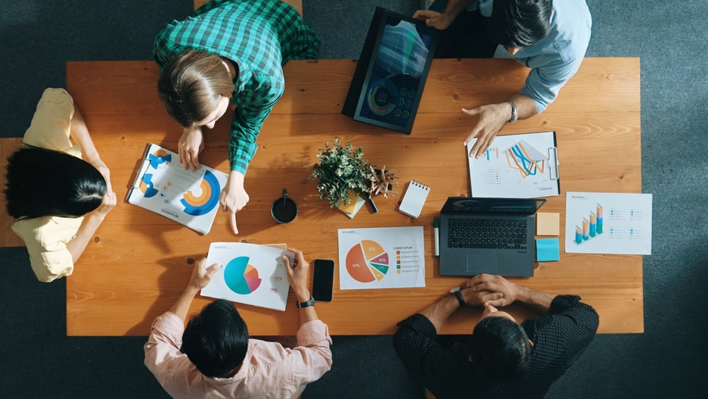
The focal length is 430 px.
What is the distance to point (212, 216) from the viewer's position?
4.94 feet

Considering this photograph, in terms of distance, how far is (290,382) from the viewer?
145 centimetres

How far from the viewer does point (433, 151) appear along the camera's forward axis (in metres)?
1.53

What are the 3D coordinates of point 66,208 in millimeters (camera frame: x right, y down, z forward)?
(-891, 28, 1334)

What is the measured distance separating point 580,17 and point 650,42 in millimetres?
1230

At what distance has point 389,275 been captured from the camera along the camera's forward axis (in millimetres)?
1506

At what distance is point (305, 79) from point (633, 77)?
1.15 metres

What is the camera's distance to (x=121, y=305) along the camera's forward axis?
1.51 metres

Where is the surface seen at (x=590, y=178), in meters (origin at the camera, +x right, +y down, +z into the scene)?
(0.83, -0.08, 1.52)

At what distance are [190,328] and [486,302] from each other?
3.14 feet

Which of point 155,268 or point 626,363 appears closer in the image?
point 155,268

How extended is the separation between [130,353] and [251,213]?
4.06 ft

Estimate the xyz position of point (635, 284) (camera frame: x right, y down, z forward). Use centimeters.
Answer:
(99, 30, 151)

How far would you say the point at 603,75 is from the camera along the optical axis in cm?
152

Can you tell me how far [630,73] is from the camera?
4.96 ft

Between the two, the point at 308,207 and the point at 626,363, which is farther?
the point at 626,363

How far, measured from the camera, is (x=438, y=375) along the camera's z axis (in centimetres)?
149

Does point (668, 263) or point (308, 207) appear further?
point (668, 263)

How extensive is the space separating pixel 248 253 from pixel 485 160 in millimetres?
895

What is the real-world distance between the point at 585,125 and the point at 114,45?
7.33 ft

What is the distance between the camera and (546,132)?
152 centimetres
